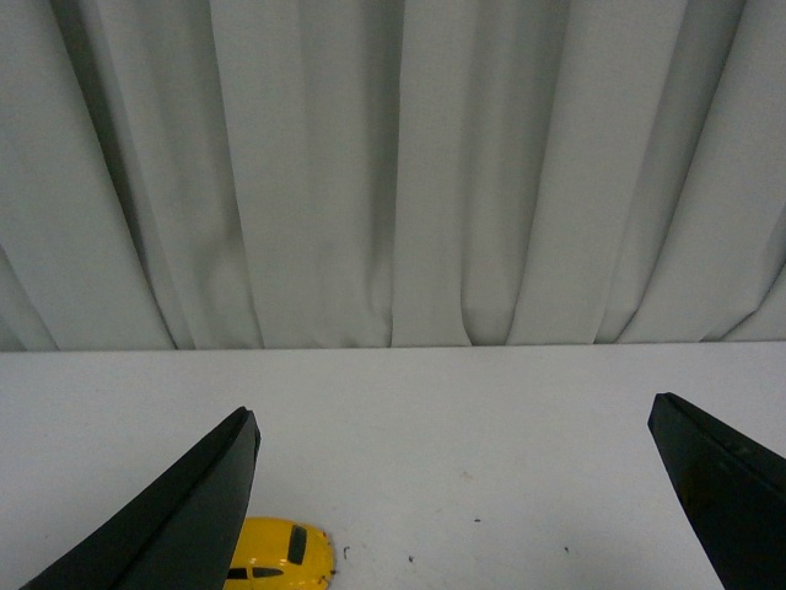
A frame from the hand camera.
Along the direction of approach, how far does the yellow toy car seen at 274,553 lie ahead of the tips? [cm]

About 11.8 cm, forward only.

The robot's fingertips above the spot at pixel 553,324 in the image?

No.

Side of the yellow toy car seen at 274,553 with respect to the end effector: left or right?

Left, no doubt.

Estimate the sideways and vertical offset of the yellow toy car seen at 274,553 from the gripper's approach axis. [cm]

Move 8.7 cm left and 23.5 cm down.

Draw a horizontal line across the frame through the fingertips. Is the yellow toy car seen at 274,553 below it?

Yes.

